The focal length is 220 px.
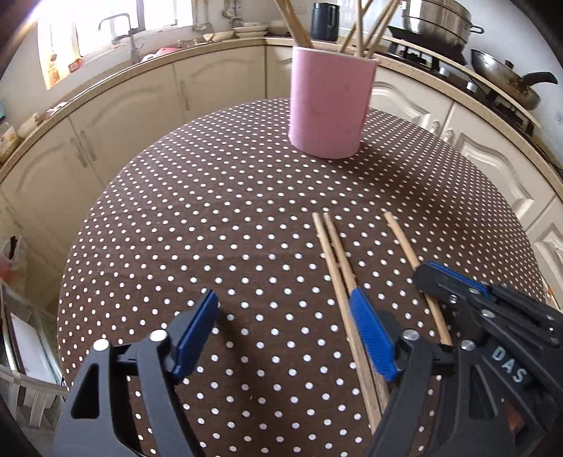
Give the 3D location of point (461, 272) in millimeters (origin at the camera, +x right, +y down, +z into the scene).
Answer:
(152, 32, 137)

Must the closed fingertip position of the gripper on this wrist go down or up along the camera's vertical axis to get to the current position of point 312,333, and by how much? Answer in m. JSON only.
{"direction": "down", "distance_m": 0.022}

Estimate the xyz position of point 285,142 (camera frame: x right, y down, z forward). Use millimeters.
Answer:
(2, -105, 229)

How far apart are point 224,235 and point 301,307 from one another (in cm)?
7.5

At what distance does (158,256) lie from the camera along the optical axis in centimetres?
14.1

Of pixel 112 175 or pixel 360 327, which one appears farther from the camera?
pixel 112 175

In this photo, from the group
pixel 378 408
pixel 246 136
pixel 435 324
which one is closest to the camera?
pixel 378 408

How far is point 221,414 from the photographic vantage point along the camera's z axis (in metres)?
0.09

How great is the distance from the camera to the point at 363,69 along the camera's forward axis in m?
0.13

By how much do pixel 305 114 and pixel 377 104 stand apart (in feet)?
1.90

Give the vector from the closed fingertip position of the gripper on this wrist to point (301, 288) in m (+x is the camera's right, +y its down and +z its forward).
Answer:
(0.011, -0.001, 0.002)

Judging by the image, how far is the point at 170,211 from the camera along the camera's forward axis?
166 millimetres

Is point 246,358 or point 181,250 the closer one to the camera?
point 246,358

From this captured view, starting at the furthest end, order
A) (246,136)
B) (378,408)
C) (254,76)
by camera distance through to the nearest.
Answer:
(254,76)
(246,136)
(378,408)

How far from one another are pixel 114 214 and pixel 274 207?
15.8 centimetres

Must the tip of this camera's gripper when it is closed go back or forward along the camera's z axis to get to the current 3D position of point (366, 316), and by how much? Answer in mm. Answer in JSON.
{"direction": "back", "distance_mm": 38}

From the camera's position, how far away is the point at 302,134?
0.20 metres

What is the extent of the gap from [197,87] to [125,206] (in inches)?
31.21

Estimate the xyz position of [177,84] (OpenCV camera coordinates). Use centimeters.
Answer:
(-41.2, -58.2, 61.3)

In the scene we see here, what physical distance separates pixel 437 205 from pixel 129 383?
30.1cm

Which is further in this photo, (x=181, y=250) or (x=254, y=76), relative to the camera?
(x=254, y=76)

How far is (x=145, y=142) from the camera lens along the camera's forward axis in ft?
2.24

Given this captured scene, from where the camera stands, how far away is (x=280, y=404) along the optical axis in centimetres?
9.1

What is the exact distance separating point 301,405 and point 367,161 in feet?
0.75

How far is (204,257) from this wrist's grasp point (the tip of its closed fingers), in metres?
0.06

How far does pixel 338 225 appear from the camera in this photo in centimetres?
16.2

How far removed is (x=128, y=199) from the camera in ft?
0.57
